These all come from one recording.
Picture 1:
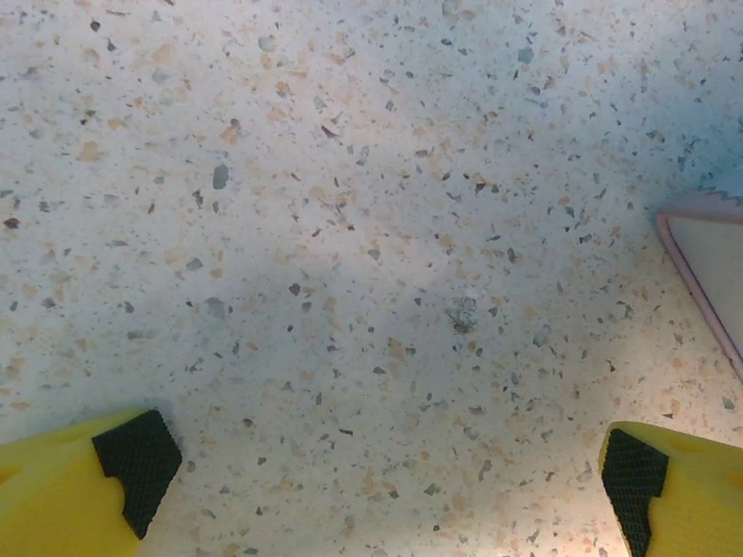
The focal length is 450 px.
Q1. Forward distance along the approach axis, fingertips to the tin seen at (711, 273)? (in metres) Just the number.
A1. 0.033

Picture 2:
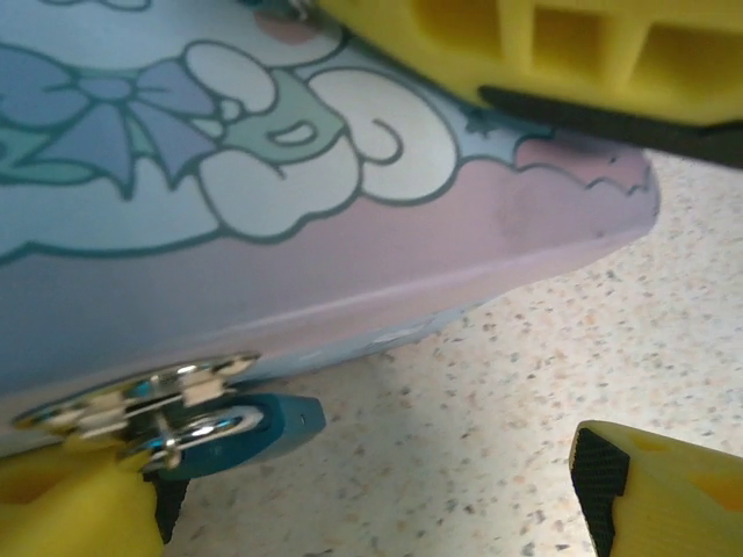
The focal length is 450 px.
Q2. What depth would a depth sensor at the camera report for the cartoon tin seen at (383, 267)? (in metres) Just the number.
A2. 0.049

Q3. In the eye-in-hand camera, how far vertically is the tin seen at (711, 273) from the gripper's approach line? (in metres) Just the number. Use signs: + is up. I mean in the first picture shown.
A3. 0.024

